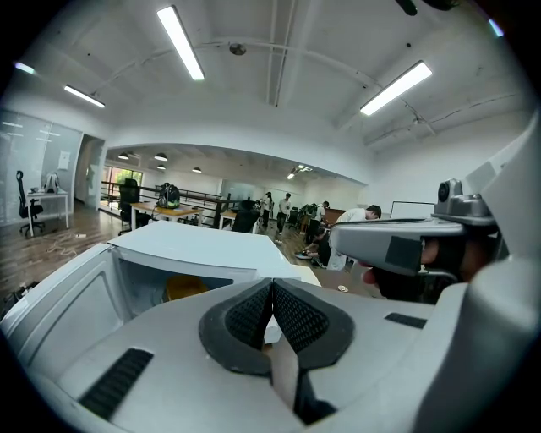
Distance of the food container seen at 184,287 from the lens in m? Reply in plain English.

Seen from the camera, the food container seen at 184,287 lies at a depth of 0.35 m.

Work out how far the point at 214,222 is from the camera's viewpoint. Answer in m. Reply in plain English.

The range from the camera to the point at 214,222 is 2.60 m.

Out of the point at 179,120 and the point at 159,206, which one is the farther away? Reply in plain English.

Seen from the camera, of the point at 179,120 and the point at 159,206 the further one is the point at 179,120.

Which one's nearer, the point at 242,227 or the point at 178,175? Reply in plain English.

When the point at 242,227 and the point at 178,175 are compared by distance to the camera, the closer is the point at 242,227.

Depth reading at the point at 223,185 in m? Reply in plain English.

In camera coordinates, the point at 223,185 has a depth of 4.51 m.

Judging from the image, how far is the food container seen at 184,287 from the point at 179,120 in m? Reply in plain English.

The straight-line distance between the food container seen at 184,287 and the point at 179,120 is 3.60 m.

the depth at the point at 232,128 in m? Reply in plain English.

The camera sees the point at 232,128 at a depth of 2.35 m.

Estimate the real-world distance between the point at 232,128 and the point at 159,206. Answer in m. Reply in plain English.

The point at 232,128 and the point at 159,206 sit about 2.09 m from each other.

